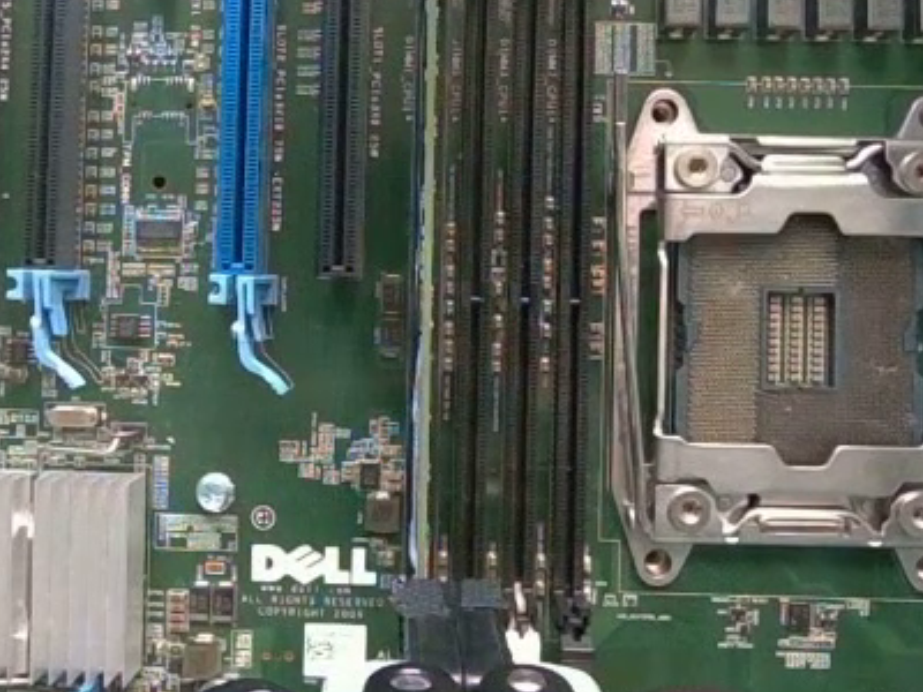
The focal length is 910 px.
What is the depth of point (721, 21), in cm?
18.8
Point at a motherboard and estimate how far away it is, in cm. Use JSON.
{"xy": [151, 171], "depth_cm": 19.7}
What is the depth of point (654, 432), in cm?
18.8
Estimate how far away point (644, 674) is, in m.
0.190
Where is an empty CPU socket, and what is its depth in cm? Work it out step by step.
Position in the image: (806, 321)
Endpoints: (799, 545), (807, 139)
Size in the image = √((807 - 799)² + (545 - 139)²) = 406 px
True size ≈ 8.4 cm
Distance from the camera = focal length · true size / size in the image = 910 · 8.4 / 406 = 18.8 cm
